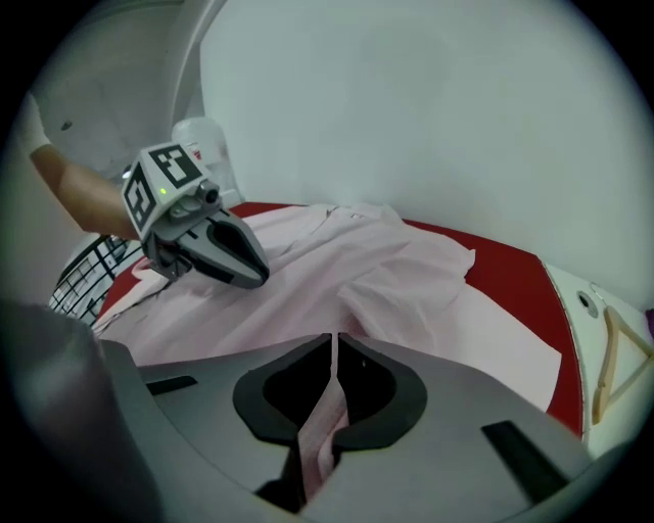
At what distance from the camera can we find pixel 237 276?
14.9 cm

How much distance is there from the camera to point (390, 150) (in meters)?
0.29

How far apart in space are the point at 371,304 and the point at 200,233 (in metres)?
0.19

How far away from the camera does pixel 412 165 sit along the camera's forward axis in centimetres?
28.2

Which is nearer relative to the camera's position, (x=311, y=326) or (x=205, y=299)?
(x=311, y=326)

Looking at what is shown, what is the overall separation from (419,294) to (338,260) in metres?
0.12

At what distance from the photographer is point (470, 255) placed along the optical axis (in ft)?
0.62

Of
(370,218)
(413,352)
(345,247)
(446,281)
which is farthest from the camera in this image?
(370,218)

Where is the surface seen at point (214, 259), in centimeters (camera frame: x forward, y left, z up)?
(13.3, 11.9, 0.0)

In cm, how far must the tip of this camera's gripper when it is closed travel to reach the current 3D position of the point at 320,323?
4.1

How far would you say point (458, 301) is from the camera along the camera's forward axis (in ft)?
0.46

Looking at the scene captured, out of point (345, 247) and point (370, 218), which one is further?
point (370, 218)

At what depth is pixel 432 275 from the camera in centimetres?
15.2

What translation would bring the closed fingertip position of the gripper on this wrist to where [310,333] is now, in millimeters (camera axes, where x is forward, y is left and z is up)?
(30, 14, -16)

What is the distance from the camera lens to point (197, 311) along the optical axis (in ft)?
0.55

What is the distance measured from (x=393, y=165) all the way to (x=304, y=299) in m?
0.34

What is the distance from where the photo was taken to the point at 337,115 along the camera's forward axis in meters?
0.30

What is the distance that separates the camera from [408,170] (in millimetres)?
291

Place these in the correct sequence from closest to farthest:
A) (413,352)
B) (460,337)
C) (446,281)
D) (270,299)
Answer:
(413,352)
(460,337)
(446,281)
(270,299)

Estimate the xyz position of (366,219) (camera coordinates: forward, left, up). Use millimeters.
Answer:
(346, -77, 95)

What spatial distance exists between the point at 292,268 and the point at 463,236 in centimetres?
33.6

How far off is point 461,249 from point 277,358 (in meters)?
0.28

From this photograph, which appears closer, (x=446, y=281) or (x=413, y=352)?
(x=413, y=352)

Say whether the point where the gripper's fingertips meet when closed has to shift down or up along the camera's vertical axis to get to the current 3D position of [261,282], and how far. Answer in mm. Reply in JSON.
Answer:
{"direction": "up", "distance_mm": 28}

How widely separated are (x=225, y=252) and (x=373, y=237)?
0.23 meters

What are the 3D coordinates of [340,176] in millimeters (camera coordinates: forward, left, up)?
(397, -22, 232)

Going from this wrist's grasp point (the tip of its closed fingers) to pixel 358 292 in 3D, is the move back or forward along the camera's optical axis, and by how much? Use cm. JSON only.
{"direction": "forward", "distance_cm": 3.4}
